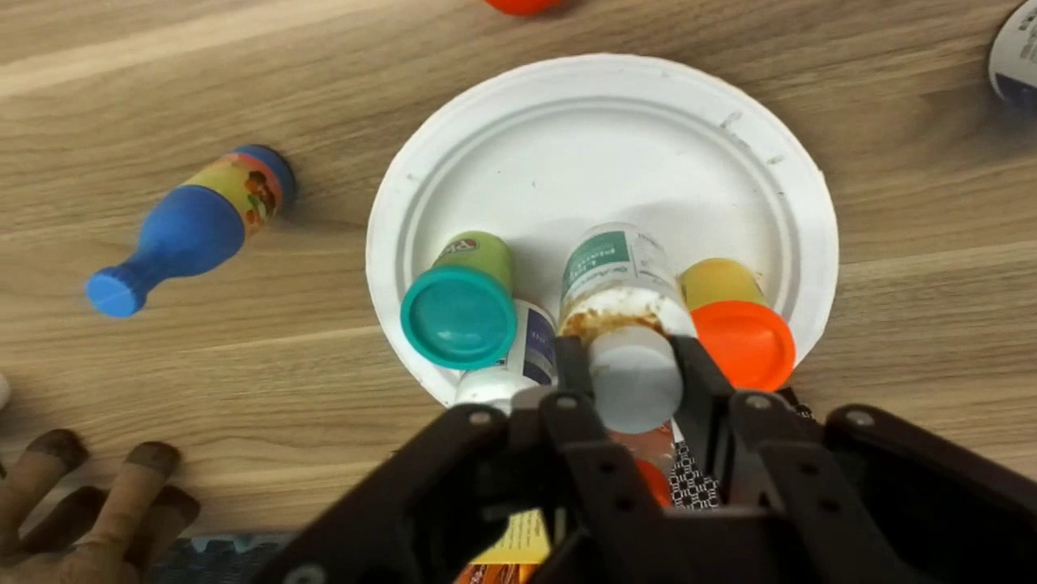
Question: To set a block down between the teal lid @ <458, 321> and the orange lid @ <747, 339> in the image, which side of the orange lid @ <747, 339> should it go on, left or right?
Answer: Left

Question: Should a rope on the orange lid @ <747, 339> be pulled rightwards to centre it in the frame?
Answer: No

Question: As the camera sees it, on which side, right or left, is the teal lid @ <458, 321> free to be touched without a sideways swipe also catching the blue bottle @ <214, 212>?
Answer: Right

